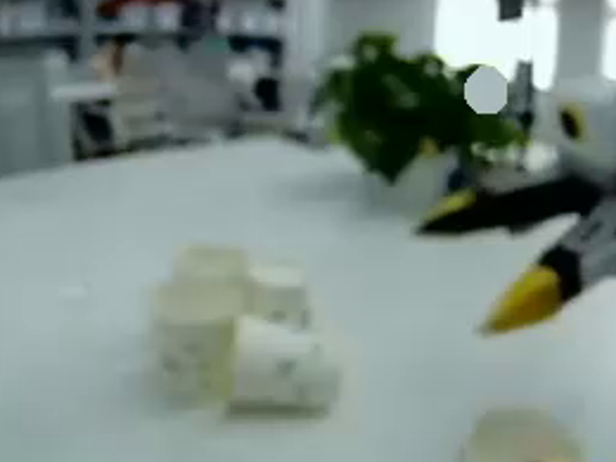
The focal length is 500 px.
depth check: point 112,107 beyond point 517,133?
yes
Tell me the distance from the viewpoint to point 382,290. (Unit: mm)
599
Next: point 342,446 or point 524,339, which is closer to the camera?
point 342,446
Could you figure out which of point 223,169 and point 212,221 is farther away?
point 223,169
